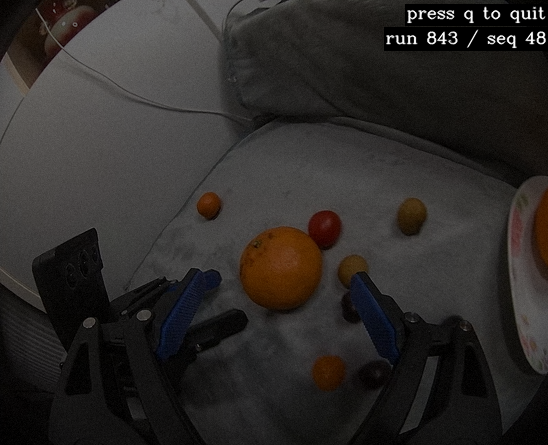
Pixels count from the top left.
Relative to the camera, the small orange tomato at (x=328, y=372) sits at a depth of 5 in.
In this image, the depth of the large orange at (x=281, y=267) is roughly 6 in.
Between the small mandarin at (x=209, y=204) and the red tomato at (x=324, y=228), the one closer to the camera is the red tomato.
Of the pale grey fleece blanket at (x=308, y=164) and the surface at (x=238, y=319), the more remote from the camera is the pale grey fleece blanket at (x=308, y=164).
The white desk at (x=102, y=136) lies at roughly 9 in from the camera.
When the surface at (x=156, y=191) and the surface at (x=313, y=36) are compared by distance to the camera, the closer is the surface at (x=313, y=36).
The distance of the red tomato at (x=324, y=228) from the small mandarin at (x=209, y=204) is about 7 in.
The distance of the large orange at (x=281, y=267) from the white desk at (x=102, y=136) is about 13 in.
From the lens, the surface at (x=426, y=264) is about 5 in away.
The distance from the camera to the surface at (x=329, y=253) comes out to 7 in.
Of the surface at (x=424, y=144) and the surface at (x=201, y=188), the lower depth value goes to the surface at (x=424, y=144).
